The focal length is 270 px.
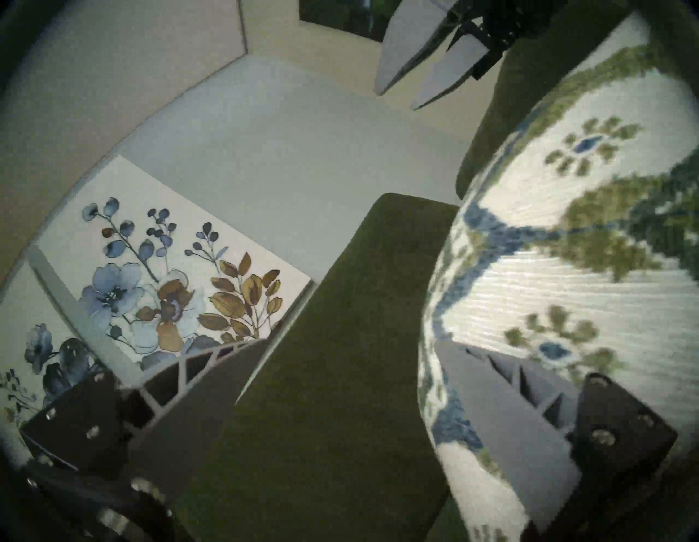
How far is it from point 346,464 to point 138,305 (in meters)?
0.923

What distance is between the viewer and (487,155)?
0.472 m

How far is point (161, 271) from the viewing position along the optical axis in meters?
0.942

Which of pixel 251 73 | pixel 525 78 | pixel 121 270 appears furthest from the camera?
pixel 251 73

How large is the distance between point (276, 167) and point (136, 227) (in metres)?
0.673

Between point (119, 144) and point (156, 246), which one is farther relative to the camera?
point (119, 144)

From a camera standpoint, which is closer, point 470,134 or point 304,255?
point 304,255

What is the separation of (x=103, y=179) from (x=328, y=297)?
1.339 m

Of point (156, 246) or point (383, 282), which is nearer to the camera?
point (383, 282)

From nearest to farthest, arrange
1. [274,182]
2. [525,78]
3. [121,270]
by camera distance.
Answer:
[525,78] → [121,270] → [274,182]

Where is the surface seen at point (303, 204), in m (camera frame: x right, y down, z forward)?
(-0.200, -0.303, 1.168)

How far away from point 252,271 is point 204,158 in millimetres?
700

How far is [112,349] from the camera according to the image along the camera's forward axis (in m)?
0.831

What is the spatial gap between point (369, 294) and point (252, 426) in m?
0.357

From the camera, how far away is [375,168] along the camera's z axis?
4.267 ft

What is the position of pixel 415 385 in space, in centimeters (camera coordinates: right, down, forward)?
(11.9, 19.9, 45.7)

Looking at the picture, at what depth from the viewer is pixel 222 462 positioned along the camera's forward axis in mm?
454

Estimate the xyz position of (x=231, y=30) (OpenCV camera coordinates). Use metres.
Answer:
(-0.781, -1.618, 1.452)

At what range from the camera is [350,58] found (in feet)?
4.587

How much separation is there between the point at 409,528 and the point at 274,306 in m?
0.753

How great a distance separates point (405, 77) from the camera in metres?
1.348

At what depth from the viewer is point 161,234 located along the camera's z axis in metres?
1.000

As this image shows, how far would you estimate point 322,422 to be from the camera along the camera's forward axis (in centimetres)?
45.5
